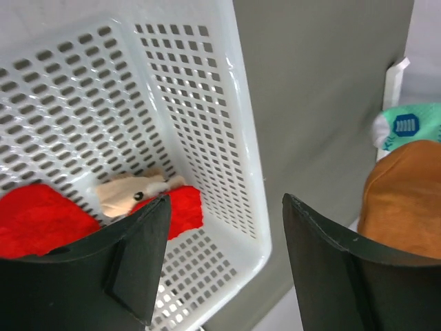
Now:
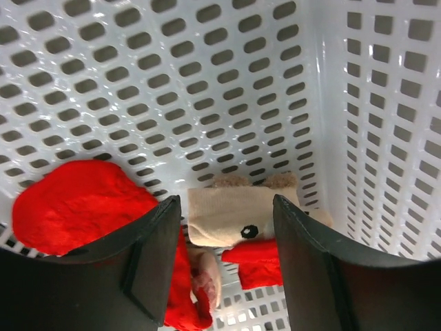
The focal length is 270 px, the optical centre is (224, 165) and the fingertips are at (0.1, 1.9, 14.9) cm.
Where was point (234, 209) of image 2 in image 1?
[127, 188]
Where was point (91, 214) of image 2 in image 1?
[34, 223]
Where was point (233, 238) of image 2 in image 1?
[130, 202]
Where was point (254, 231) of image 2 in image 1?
[141, 194]
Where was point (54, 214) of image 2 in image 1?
[4, 229]
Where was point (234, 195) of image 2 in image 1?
[124, 182]
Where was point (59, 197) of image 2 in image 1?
[8, 215]
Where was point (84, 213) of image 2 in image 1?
[29, 223]
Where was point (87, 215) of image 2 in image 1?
[31, 224]
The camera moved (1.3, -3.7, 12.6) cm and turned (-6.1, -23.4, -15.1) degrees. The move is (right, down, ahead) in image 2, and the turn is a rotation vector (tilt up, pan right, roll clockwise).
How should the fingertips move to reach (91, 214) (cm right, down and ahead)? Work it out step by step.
Match in image 1: (34, 223)
Lens distortion: small
With the camera's turn undone = (34, 223) rotated by (6.1, 23.4, 15.1) degrees = (165, 157)
Shift in x = 165 − 91 = 74 px
Pixels from centre = 165 − 224 = -59 px
Depth = (focal length × move right − pixels from centre × move ahead) / shift = (270 × 1.3 − (-59) × 12.6) / 74 = (351 − (-743.4)) / 74 = 1094.4 / 74 = 14.8 cm
Right of the camera = (x − centre x) × depth / focal length = (91 − 224) × 14.8 / 270 = -7.3 cm
Down from the camera = (y − centre y) × depth / focal length = (214 − 165) × 14.8 / 270 = 2.7 cm
From the fingertips = (right, down, depth) − fingertips = (-7.3, 2.7, 14.8) − (0.1, 1.9, 14.9) = (-7.4, 0.8, -0.1) cm
If I closed now, would that point be between the fingertips? no
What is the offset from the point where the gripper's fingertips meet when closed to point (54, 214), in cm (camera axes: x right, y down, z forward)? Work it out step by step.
Match in image 1: (4, 229)
Lens distortion: small
With the camera's turn undone = (4, 229) rotated by (6.1, 23.4, 15.1) degrees = (145, 155)
Shift in x = 145 − 54 = 91 px
Pixels from centre = 145 − 224 = -79 px
Depth = (focal length × move right − pixels from centre × move ahead) / shift = (270 × 1.3 − (-79) × 12.6) / 91 = (351 − (-995.4)) / 91 = 1346.4 / 91 = 14.8 cm
Right of the camera = (x − centre x) × depth / focal length = (54 − 224) × 14.8 / 270 = -9.3 cm
Down from the camera = (y − centre y) × depth / focal length = (214 − 165) × 14.8 / 270 = 2.7 cm
From the fingertips = (right, down, depth) − fingertips = (-9.3, 2.7, 14.8) − (0.1, 1.9, 14.9) = (-9.4, 0.8, -0.1) cm
If I closed now, would that point be between the fingertips? no
